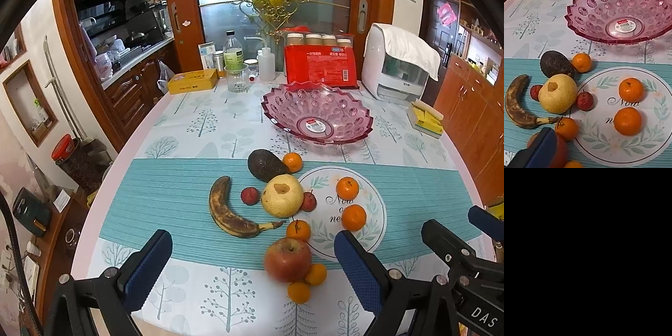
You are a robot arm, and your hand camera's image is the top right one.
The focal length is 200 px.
Tell me how far into the scene point 544,91 sits, measured from the camera. Answer in a sentence.

That's 13.3 inches.

Order the yellow pear at 558,94 and the dark avocado at 557,64 by distance to the camera: which is closest? Answer in a sentence.

That would be the yellow pear.

distance from camera to the browned banana at 516,105? Answer in a sentence.

I'd estimate 14.6 inches.

How much distance separates the camera from point 537,117? Answer in a sentence.

That's 14.3 inches.

Give me the depth of point 518,14. Answer in a sentence.

The camera is 25.4 inches from point 518,14.

Can you tell how far point 616,109 is from the camera? Tell me briefly.

Maybe 13.8 inches.

Which one is farther, camera-wise: point 517,138 or point 656,11? Answer in a sentence.

Point 656,11 lies farther out.

